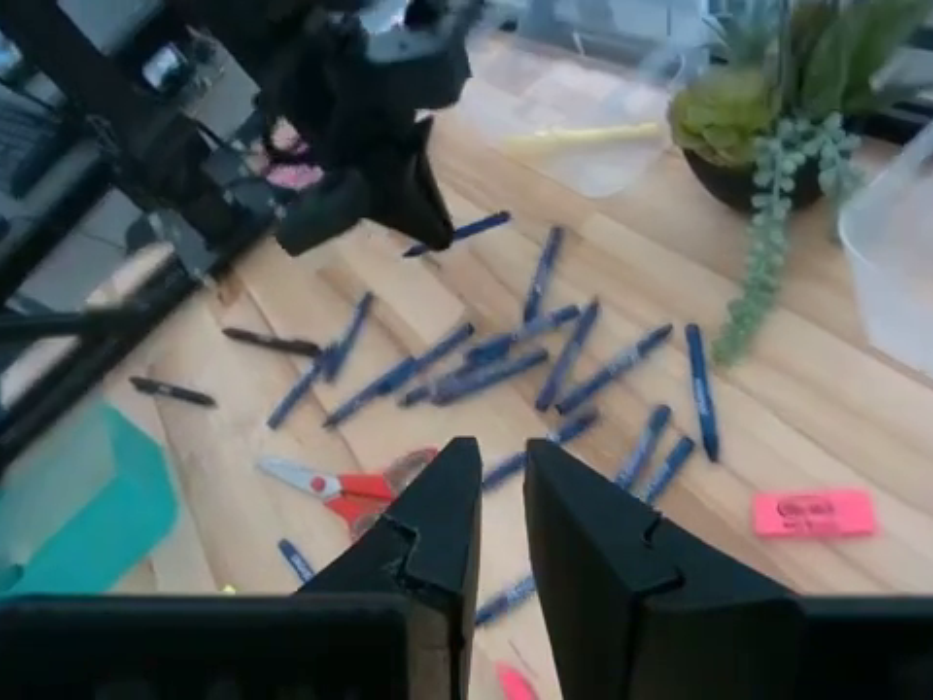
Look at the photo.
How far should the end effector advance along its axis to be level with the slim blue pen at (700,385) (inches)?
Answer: 9.1 inches more.
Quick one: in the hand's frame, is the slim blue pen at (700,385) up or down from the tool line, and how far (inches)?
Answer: The gripper should go 3.4 inches down.
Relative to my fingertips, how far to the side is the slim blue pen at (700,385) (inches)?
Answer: Probably 5.2 inches to the right.
